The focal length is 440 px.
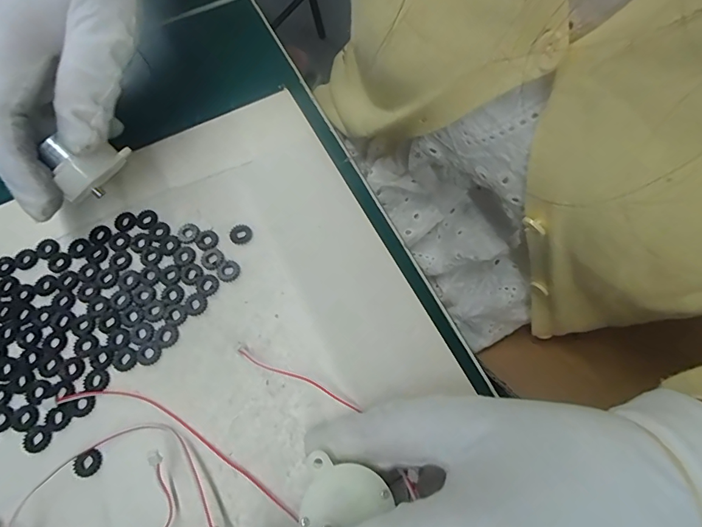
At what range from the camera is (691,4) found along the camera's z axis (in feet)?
0.418

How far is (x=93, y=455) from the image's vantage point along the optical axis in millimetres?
179

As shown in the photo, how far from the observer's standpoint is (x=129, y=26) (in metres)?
0.199

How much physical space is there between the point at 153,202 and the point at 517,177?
7.17 inches

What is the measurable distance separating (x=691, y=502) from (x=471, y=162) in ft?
0.526

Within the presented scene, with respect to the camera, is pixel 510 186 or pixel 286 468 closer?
pixel 286 468

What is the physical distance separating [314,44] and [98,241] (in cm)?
123.3

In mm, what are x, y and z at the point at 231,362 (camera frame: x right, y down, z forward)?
(-53, 44, 194)

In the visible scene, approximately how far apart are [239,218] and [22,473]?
14.0cm

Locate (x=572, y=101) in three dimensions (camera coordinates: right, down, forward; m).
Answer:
(0.083, -0.061, 0.164)

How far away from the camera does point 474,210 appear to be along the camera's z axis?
31.7 centimetres

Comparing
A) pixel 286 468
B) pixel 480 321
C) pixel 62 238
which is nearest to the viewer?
pixel 286 468

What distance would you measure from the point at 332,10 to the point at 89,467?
135.5 cm

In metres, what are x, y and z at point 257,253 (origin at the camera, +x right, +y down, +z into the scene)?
(-0.046, -0.005, 0.213)

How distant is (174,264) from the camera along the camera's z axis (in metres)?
0.212

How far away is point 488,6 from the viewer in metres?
0.165

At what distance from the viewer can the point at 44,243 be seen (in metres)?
0.219

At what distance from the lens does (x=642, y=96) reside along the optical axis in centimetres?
14.6

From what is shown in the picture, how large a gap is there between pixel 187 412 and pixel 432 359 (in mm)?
108

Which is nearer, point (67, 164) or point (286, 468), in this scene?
point (286, 468)

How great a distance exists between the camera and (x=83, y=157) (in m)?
0.193

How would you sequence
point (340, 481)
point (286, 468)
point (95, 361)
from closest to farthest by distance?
point (340, 481), point (286, 468), point (95, 361)

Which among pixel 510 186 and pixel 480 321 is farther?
pixel 480 321
